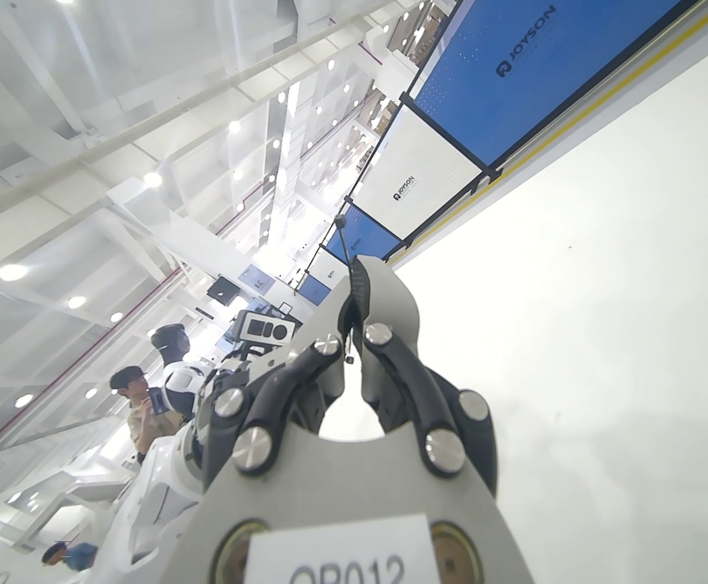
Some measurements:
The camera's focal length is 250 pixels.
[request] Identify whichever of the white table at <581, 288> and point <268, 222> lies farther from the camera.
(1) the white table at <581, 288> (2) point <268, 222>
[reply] 2
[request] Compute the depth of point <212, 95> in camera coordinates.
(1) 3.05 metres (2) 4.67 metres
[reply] 1
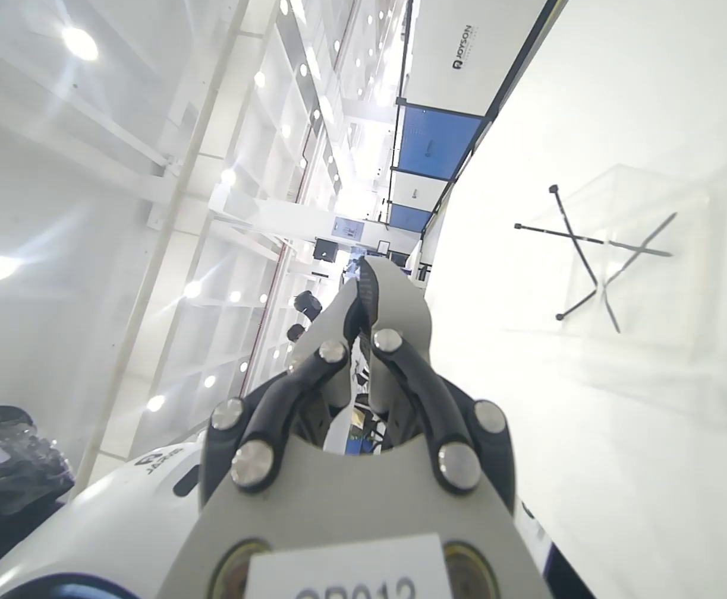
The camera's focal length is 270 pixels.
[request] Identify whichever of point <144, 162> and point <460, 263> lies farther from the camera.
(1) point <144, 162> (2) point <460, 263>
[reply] 1
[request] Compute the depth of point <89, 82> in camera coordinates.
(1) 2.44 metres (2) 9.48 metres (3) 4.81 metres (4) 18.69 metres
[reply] 1
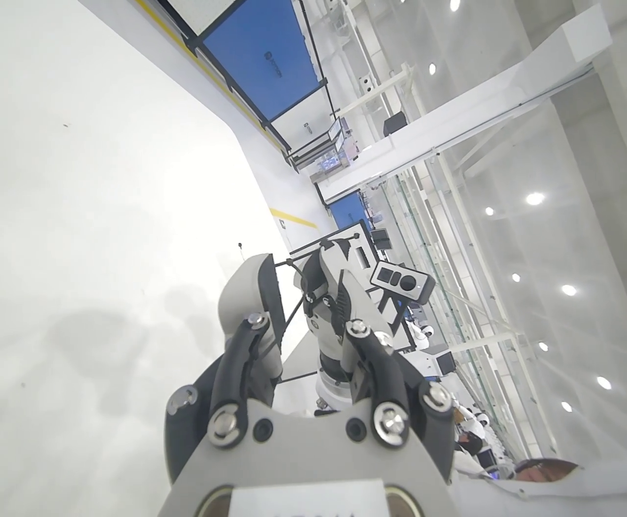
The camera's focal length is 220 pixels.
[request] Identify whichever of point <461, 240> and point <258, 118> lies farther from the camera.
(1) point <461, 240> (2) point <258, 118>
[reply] 1
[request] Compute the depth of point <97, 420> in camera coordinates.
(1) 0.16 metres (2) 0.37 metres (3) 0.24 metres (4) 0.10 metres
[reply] 1
